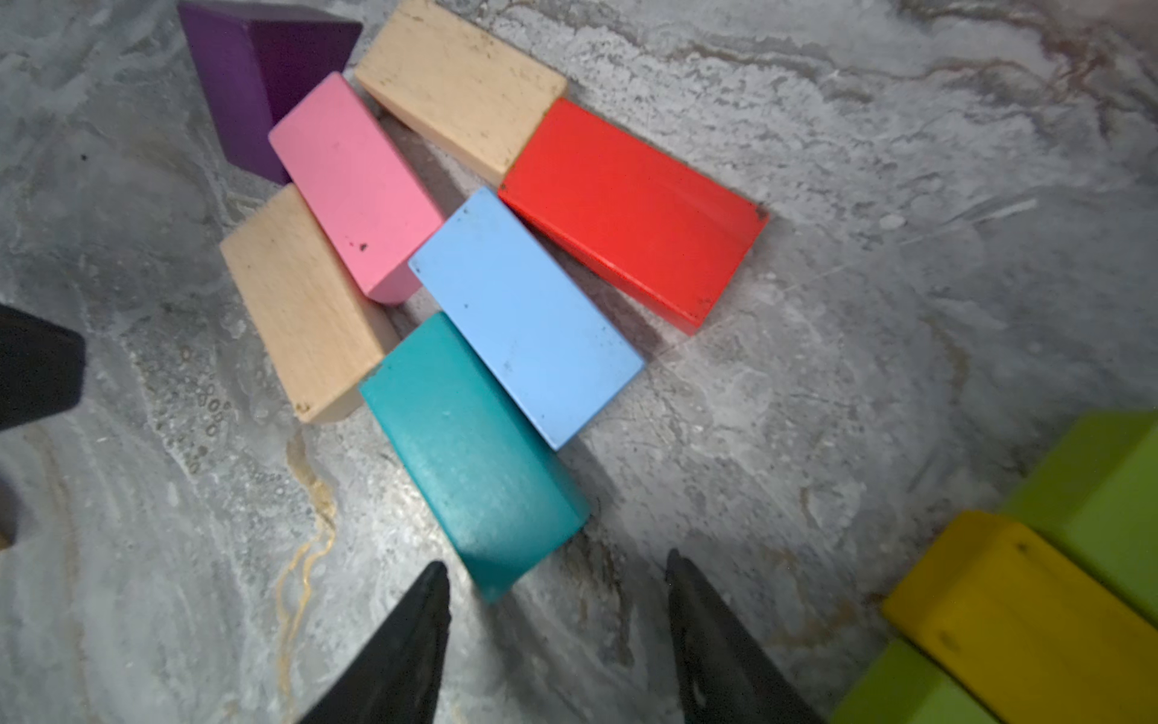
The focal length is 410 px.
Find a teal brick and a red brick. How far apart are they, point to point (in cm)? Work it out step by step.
Teal brick: pixel (469, 450), depth ≈ 9.4 cm
Red brick: pixel (632, 206), depth ≈ 9.7 cm
Gap in the image plane ≈ 6.6 cm
Depth gap = 9.7 - 9.4 = 0.3 cm
Straight-line distance = √(gap in the image plane² + depth gap²) = √(6.6² + 0.3²) = 6.6 cm
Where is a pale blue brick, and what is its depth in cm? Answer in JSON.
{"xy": [528, 314], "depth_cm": 9.8}
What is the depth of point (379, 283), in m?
0.106
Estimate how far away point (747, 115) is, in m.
0.110
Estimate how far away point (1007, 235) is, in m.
0.096
